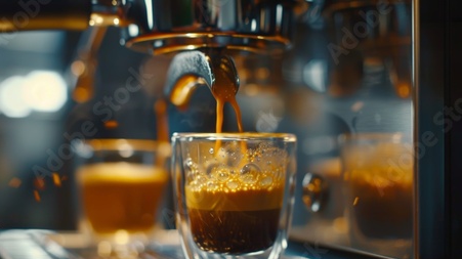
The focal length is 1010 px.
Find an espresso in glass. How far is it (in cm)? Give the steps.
Position in the image: (235, 217)
Edges: (190, 220), (279, 213)
Size in pixels = sqrt((279 - 190)^2 + (220 - 213)^2) = 89 px
True size ≈ 4.4 cm
Distance from the camera = focal length * true size / size in pixels = 1010 * 4.4 / 89 = 49.9 cm
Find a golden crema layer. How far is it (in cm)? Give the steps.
Position in the image: (236, 199)
Edges: (185, 199), (283, 198)
Size in pixels = sqrt((283 - 185)^2 + (199 - 198)^2) = 98 px
True size ≈ 4.7 cm
Distance from the camera = focal length * true size / size in pixels = 1010 * 4.7 / 98 = 48.4 cm
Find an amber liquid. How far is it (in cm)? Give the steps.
Position in the image: (121, 196)
Edges: (81, 195), (161, 196)
Size in pixels = sqrt((161 - 81)^2 + (196 - 195)^2) = 80 px
True size ≈ 5.8 cm
Distance from the camera = focal length * true size / size in pixels = 1010 * 5.8 / 80 = 73.2 cm
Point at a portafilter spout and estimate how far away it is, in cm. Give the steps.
Position in the image: (200, 75)
Edges: (165, 83), (236, 70)
Size in pixels = sqrt((236 - 165)^2 + (83 - 70)^2) = 72 px
True size ≈ 3.5 cm
Distance from the camera = focal length * true size / size in pixels = 1010 * 3.5 / 72 = 49.1 cm
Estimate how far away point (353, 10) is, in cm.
51.0
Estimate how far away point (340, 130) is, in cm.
51.8
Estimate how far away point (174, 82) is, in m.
0.520
